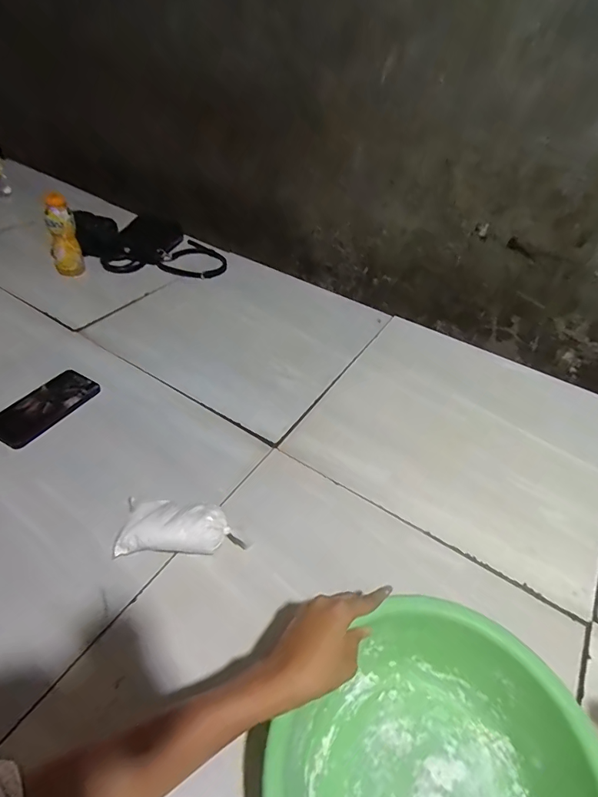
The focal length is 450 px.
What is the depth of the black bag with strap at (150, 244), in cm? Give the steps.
Edges: (79, 247), (226, 259)
Real size ≈ 38.7 cm
Size in pixels = √((226 - 79)² + (259 - 247)²) = 147 px
Distance from the camera = focal length · real size / size in pixels = 450 · 38.7 / 147 = 118.5 cm
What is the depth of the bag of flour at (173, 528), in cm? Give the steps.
Edges: (113, 548), (249, 543)
Real size ≈ 18.1 cm
Size in pixels = √((249 - 113)² + (548 - 543)²) = 136 px
Distance from the camera = focal length · real size / size in pixels = 450 · 18.1 / 136 = 59.9 cm
